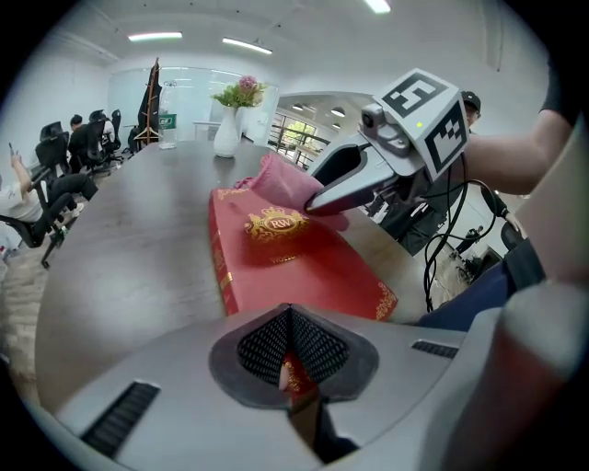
Prompt: Are the camera and the book at <294, 253> separated by more than 37 cm?
Response: Nope

Prompt: i need the depth for the surface at <176, 182>
Answer in a sentence.
Response: It's roughly 27.7 cm from the lens.

Prompt: Give the depth of the surface at <193, 138> relative to the camera. Tell me briefly.
Response: Around 280.0 cm.

Prompt: What is the depth value of the surface at <352, 118>? Answer in a sentence.
Response: I'd say 399.8 cm.

Prompt: depth from camera for the surface at <247, 121>
Answer in a sentence.
Response: I'd estimate 415.6 cm.

Prompt: 6.6 cm — is the surface at <181, 253> closer than that to the camera?
Response: Nope

Prompt: What's the camera depth reading for the surface at <258, 228>? Tell me briefly.
Response: 17.4 cm or so.

